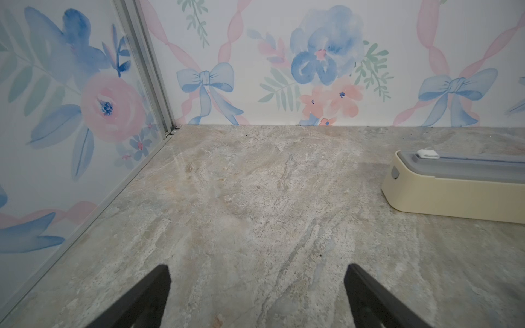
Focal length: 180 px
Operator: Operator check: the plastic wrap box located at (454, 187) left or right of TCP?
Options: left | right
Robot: right
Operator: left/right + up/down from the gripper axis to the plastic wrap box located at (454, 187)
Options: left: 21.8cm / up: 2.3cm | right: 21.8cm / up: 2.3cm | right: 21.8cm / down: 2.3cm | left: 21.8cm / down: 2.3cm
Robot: right: 21.8cm / down: 2.3cm
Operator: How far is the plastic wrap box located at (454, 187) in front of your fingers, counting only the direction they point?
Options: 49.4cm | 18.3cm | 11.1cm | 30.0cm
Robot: 11.1cm
